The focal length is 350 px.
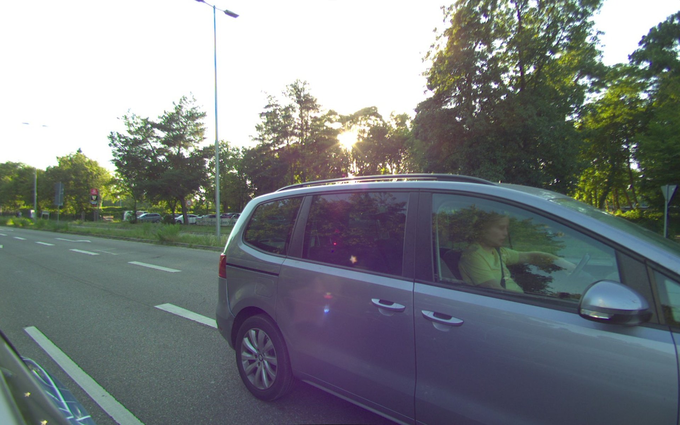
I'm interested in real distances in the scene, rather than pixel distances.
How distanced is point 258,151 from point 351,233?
56.6m

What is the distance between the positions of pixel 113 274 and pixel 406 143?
38136 millimetres

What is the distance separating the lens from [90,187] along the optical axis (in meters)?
68.6

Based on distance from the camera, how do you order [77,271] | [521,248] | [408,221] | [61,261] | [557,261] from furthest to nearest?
[61,261] → [77,271] → [521,248] → [557,261] → [408,221]

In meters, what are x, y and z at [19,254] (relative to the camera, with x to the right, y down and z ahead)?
(-11.86, 1.59, 13.29)

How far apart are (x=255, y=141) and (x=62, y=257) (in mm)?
46671

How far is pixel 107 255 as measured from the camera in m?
12.8

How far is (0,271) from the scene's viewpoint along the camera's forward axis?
938 cm

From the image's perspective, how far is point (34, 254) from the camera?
43.5ft

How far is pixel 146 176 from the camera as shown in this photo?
38370 millimetres

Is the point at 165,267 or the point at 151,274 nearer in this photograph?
the point at 151,274

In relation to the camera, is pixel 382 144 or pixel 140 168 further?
pixel 382 144

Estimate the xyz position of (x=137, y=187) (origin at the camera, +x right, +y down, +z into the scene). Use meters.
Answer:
(-20.30, -2.34, 36.42)

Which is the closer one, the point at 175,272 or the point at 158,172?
the point at 175,272

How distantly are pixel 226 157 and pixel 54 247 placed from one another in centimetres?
5072

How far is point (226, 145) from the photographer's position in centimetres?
6987

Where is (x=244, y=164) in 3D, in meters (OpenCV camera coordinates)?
(-15.24, -7.73, 59.77)

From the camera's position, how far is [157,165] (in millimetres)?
38451

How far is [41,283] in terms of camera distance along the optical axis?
7.68 m

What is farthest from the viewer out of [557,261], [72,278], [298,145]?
[298,145]

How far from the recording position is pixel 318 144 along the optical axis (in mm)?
46673

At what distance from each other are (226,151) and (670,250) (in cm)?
7397

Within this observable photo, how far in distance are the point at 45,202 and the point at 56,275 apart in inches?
3500
